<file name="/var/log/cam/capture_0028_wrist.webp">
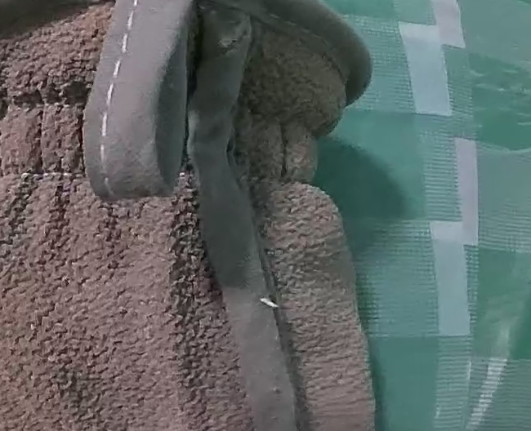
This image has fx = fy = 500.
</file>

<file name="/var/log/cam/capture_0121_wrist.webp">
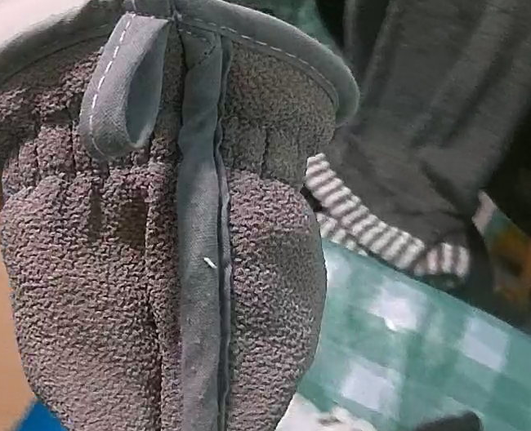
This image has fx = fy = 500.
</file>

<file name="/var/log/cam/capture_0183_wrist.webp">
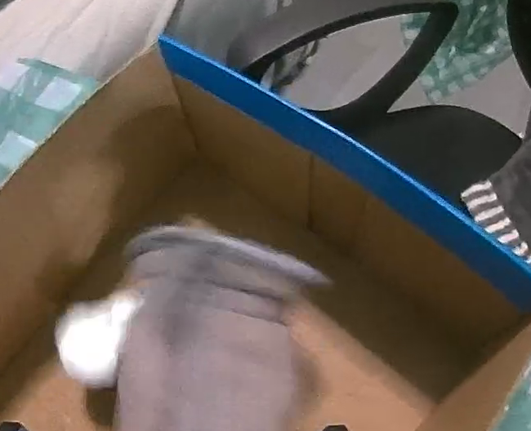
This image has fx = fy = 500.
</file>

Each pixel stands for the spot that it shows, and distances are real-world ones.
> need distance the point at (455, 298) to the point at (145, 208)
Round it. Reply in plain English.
Straight-line distance, the point at (455, 298) to the point at (145, 208): 8 inches.
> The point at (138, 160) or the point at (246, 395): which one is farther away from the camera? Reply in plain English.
Measured from the camera, the farther of the point at (138, 160) and the point at (246, 395) is the point at (138, 160).
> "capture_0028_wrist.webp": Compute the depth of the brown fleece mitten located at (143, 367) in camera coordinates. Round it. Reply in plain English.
The distance from the camera to the brown fleece mitten located at (143, 367) is 3 inches.
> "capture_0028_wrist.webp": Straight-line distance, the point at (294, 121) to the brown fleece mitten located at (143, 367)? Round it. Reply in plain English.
The point at (294, 121) and the brown fleece mitten located at (143, 367) are 2 inches apart.
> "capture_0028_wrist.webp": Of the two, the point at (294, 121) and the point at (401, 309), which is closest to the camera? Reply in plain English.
Of the two, the point at (294, 121) and the point at (401, 309), the one nearest the camera is the point at (294, 121).
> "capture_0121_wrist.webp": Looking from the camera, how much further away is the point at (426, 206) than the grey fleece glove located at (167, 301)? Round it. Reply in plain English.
The additional distance from the camera to the point at (426, 206), beyond the grey fleece glove located at (167, 301), is 20 inches.
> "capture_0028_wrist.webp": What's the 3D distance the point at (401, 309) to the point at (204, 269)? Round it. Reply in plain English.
As the crow flies, the point at (401, 309) to the point at (204, 269) is 3 inches.
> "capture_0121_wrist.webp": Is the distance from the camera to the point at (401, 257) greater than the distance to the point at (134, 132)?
yep
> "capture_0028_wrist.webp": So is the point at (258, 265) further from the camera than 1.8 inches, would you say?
yep
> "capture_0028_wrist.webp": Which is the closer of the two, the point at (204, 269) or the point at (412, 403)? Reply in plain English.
Of the two, the point at (204, 269) and the point at (412, 403), the one nearest the camera is the point at (204, 269).
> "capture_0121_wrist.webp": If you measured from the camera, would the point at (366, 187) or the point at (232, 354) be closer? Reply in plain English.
Between the point at (232, 354) and the point at (366, 187), the nearer to the camera turns out to be the point at (232, 354).
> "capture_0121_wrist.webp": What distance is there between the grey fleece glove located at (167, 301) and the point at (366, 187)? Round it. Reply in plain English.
As the crow flies, the grey fleece glove located at (167, 301) to the point at (366, 187) is 23 inches.
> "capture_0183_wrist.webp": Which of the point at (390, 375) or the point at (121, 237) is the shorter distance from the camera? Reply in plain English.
In the comparison between the point at (390, 375) and the point at (121, 237), the closer to the camera is the point at (390, 375).
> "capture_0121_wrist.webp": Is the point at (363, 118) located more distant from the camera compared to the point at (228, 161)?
yep
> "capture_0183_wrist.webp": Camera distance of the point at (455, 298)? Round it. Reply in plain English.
In camera coordinates, the point at (455, 298) has a depth of 9 inches.
